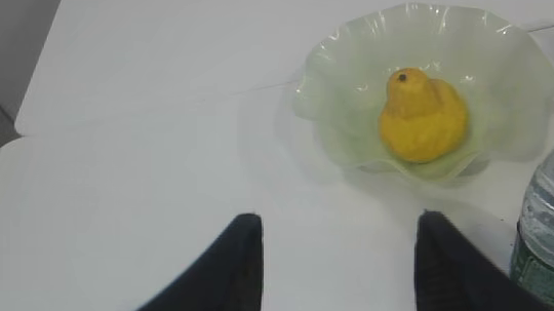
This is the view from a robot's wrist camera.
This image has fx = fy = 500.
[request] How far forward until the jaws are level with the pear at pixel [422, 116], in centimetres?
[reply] 26.9 centimetres
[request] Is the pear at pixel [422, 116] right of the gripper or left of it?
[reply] Right
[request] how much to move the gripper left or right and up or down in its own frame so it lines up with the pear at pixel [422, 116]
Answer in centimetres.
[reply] 6.9 centimetres right, then 7.0 centimetres down
